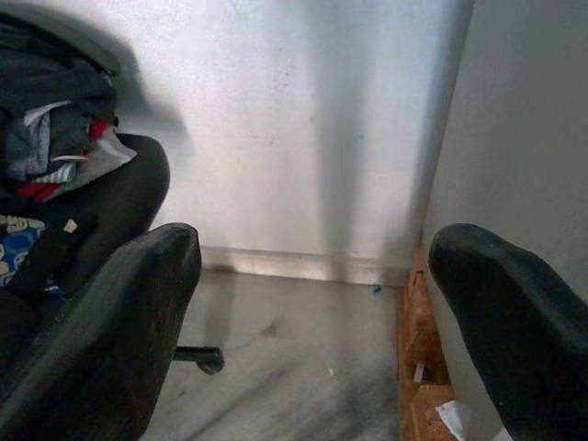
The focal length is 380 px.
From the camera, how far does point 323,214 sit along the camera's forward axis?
0.813 m

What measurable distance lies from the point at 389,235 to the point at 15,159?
670mm

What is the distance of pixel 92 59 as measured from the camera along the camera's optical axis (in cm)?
56.4

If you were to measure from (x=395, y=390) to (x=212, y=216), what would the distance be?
0.545 meters

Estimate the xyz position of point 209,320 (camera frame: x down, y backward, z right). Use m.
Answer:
(0.238, -0.894, -0.201)

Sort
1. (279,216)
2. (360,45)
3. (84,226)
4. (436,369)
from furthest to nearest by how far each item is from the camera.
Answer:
(279,216), (436,369), (360,45), (84,226)

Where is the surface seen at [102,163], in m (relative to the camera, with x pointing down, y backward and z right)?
(-0.084, -0.553, -0.282)

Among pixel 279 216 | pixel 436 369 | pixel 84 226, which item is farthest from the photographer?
pixel 279 216

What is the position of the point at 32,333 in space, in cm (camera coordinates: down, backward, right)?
(11.8, -39.5, -27.4)

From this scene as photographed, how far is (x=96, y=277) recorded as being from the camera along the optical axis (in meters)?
0.068

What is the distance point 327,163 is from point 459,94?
0.881 feet

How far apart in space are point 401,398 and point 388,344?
4.84 inches

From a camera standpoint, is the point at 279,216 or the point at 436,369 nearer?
the point at 436,369

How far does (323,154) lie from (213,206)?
291mm

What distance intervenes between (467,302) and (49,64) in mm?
621

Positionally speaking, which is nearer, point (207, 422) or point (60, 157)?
point (60, 157)

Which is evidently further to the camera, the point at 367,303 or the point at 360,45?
the point at 367,303

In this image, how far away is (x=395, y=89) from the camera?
0.604 metres

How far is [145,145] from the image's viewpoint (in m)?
0.611

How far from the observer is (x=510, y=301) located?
71 millimetres

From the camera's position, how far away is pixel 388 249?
2.790 feet

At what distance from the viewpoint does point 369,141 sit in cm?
67.6

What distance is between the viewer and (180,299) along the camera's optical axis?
0.294 feet
